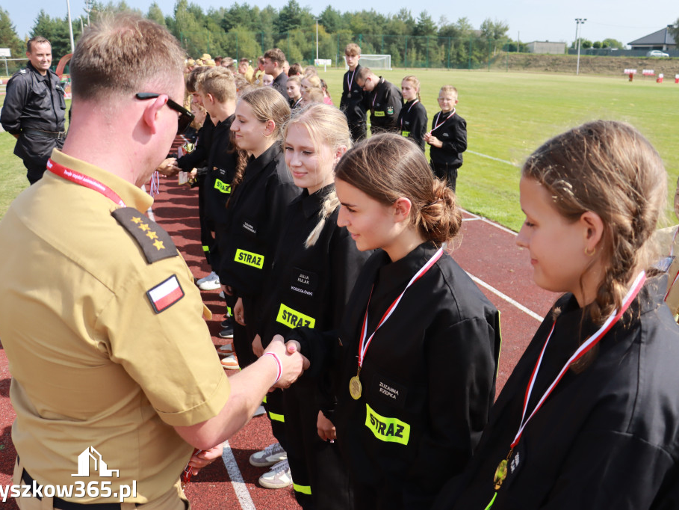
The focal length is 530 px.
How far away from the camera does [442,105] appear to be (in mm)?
9481

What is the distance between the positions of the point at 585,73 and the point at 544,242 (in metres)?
86.3

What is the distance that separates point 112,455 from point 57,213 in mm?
737

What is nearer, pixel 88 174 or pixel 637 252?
pixel 637 252

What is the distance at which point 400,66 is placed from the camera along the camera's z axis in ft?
239

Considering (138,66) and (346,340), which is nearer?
(138,66)

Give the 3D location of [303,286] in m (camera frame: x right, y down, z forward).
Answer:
(-0.19, 0.17, 2.88)

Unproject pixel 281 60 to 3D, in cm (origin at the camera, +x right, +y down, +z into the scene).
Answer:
(-134, -454, 1246)

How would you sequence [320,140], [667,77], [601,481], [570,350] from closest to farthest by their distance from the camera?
1. [601,481]
2. [570,350]
3. [320,140]
4. [667,77]

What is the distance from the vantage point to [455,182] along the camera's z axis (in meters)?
10.3

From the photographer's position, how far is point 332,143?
3.11 metres

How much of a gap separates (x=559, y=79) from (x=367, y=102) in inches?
2091

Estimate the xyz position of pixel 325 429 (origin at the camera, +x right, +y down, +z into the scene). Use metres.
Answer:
(-0.07, 0.86, 2.63)

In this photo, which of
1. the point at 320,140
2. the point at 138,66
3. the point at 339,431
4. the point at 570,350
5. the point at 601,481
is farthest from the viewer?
the point at 320,140

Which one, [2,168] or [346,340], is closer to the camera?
[346,340]

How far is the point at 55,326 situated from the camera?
1.45 meters

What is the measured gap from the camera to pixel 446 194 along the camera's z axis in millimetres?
2333

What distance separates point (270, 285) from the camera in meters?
3.35

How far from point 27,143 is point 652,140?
27.2 feet

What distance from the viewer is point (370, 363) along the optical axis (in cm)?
213

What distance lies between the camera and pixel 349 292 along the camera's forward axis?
8.93 ft

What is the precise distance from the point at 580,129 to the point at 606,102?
113 feet

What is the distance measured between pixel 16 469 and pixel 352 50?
45.8 feet
